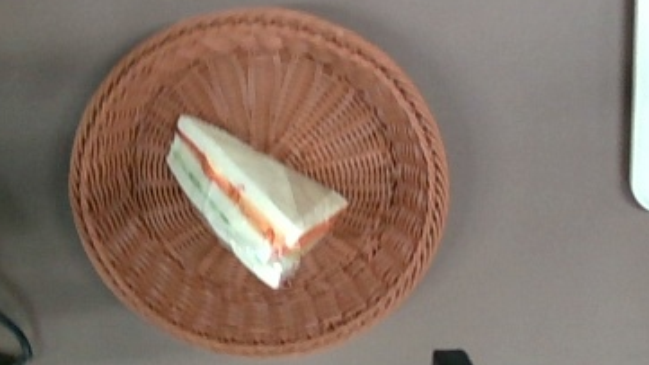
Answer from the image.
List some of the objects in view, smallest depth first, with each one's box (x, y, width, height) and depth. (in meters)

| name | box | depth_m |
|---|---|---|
| wrapped sandwich | [167, 115, 180, 173] | 0.484 |
| brown wicker basket | [70, 9, 379, 347] | 0.552 |

